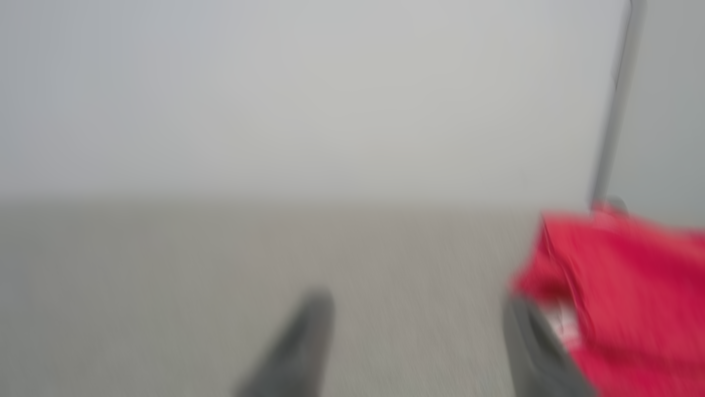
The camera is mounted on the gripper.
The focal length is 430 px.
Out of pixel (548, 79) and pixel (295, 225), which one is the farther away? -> That would be pixel (548, 79).
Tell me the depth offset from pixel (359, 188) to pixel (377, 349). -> I'd say -47.0 cm.
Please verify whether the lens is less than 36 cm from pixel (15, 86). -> nope
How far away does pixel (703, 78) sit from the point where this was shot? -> The camera is 52.6 cm from pixel (703, 78).
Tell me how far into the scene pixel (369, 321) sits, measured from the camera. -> The camera is 27.1 cm from pixel (369, 321).
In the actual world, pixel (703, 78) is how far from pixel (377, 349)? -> The distance is about 59.1 cm.
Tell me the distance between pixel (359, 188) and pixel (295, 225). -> 31.9 cm or so.
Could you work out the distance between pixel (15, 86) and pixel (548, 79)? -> Best guess: 81.3 cm.
